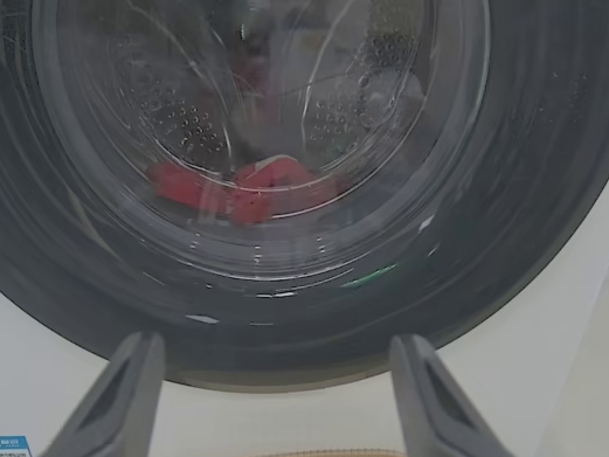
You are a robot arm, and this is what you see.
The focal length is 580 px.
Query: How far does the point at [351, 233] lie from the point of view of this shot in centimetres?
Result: 43.5 centimetres
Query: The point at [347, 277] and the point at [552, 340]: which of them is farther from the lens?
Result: the point at [552, 340]
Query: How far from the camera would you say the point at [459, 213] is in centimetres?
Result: 39.9 centimetres
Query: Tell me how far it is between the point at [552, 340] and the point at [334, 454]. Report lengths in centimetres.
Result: 20.8 centimetres
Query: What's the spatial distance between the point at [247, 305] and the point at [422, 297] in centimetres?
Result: 12.5 centimetres
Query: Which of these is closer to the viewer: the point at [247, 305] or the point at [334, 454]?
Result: the point at [247, 305]
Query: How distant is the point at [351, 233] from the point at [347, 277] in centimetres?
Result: 3.7 centimetres
